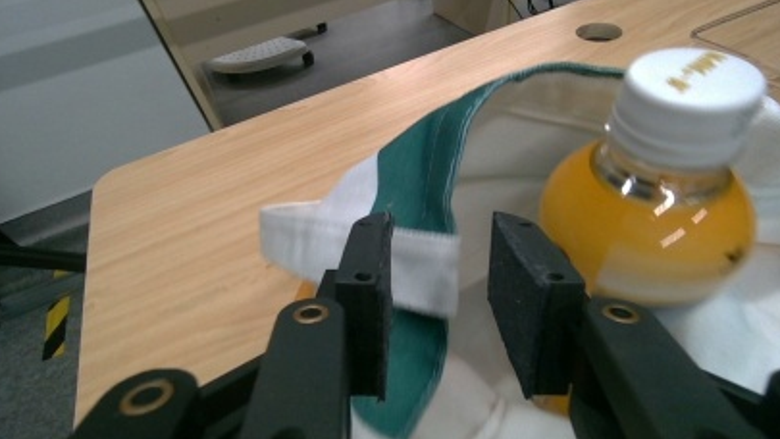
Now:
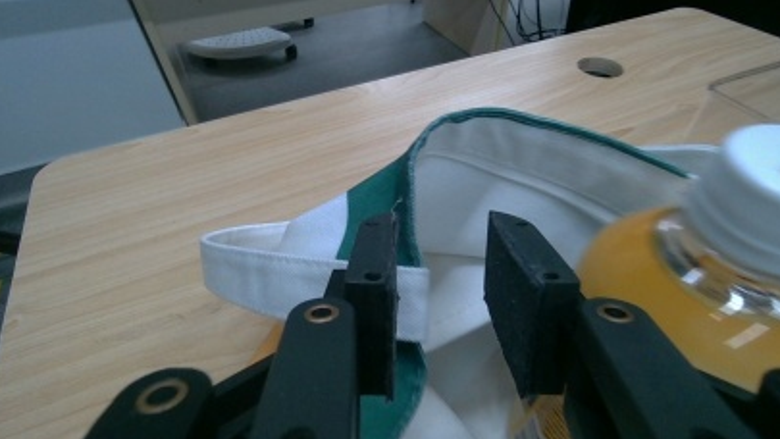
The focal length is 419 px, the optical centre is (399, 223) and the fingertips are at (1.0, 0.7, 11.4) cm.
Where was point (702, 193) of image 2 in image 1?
[618, 113]
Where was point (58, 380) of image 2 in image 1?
[132, 345]
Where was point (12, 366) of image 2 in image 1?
[95, 338]
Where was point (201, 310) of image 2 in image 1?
[241, 283]
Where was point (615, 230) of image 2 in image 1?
[564, 167]
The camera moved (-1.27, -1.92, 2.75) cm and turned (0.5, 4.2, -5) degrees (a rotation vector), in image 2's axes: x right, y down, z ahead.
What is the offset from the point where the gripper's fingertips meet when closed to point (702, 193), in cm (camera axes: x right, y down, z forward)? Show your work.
In image 1: (618, 113)
Lens distortion: small
Without the rotation = (618, 113) rotated by (-0.5, -4.2, 5) degrees = (588, 138)
Parallax in x = 588 − 702 = -114 px
Pixels from centre = 588 − 399 = 189 px
Depth = (focal length × move right − pixels from centre × move ahead) ÷ parallax = (419 × (-1.27) − 189 × 2.75) ÷ (-114) = (-532.13 − 519.75) ÷ (-114) = -1051.88 ÷ (-114) = 9.2 cm
Right of the camera = (x − centre x) × depth ÷ focal length = (702 − 399) × 9.2 ÷ 419 = 6.7 cm
Down from the camera = (y − centre y) × depth ÷ focal length = (193 − 223) × 9.2 ÷ 419 = -0.7 cm
From the fingertips = (right, down, depth) − fingertips = (6.7, -0.7, 9.2) − (1.0, 0.7, 11.4) = (5.7, -1.4, -2.2) cm
Between the fingers? no
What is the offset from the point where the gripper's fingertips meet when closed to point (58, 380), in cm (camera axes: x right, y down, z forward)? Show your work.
In image 1: (132, 345)
Lens distortion: small
Without the rotation = (132, 345) rotated by (-0.5, -4.2, 5) degrees = (75, 329)
Parallax in y = 329 − 380 = -51 px
Pixels from centre = 329 − 223 = 106 px
Depth = (focal length × move down − pixels from centre × move ahead) ÷ parallax = (419 × (-1.92) − 106 × 2.75) ÷ (-51) = (-804.48 − 291.5) ÷ (-51) = -1095.98 ÷ (-51) = 21.5 cm
Right of the camera ≈ -17.7 cm
Down from the camera ≈ 8.2 cm
From the fingertips = (right, down, depth) − fingertips = (-17.7, 8.2, 21.5) − (1.0, 0.7, 11.4) = (-18.7, 7.5, 10.1) cm
Between the fingers? no
